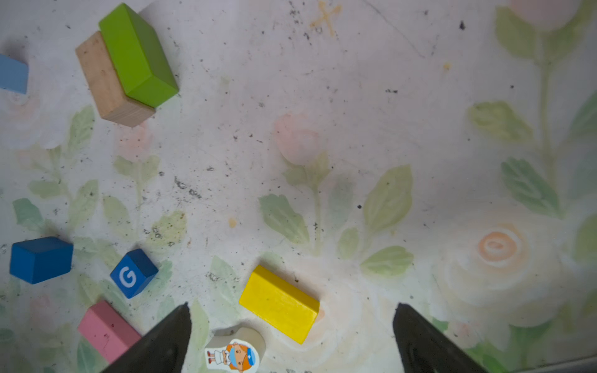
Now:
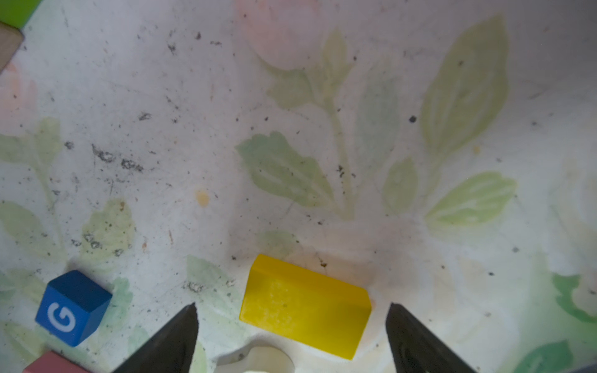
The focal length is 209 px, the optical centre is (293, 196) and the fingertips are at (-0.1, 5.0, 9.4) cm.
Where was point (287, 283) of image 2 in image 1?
[271, 286]
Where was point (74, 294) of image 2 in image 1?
[139, 264]
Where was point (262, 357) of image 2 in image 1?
[246, 334]
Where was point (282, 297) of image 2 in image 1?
[267, 294]
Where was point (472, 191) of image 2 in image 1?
[389, 255]
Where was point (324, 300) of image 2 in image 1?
[292, 302]
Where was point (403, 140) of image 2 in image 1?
[353, 217]
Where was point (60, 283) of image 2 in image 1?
[132, 255]
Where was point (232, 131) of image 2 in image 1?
[258, 188]
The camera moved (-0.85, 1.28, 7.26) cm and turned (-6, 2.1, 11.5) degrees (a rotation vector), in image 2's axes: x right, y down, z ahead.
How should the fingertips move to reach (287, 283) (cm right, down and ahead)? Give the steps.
Match in image 1: (271, 286)
Lens distortion: small, but non-square pixels can throw off triangulation
Depth by eye ≈ 10.1 cm
Right of the camera ≈ -0.3 cm
Down from the camera ≈ 3.9 cm
From the fingertips = (right, down, depth) - fingertips = (-0.3, 3.9, 10.1) - (-0.1, 5.0, 9.4) = (-0.2, -1.1, 0.7) cm
Between the fingers? maybe
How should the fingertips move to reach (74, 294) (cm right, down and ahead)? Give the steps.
Match in image 1: (139, 264)
Lens distortion: small
Corrected for the turn = (139, 264) rotated by (6, -2.1, -11.5) degrees = (147, 272)
Parallax in x = 147 - 74 = 73 px
Pixels from centre = 147 - 293 = -146 px
Depth = (focal length × move right - pixels from centre × move ahead) / parallax = (209 × (-0.85) - (-146) × 7.26) / 73 = (-177.65 - (-1059.96)) / 73 = 882.31 / 73 = 12.1 cm
Right of the camera ≈ -12.7 cm
Down from the camera ≈ 5.3 cm
From the fingertips = (right, down, depth) - fingertips = (-12.7, 5.3, 12.1) - (-0.1, 5.0, 9.4) = (-12.6, 0.3, 2.7) cm
Between the fingers? no
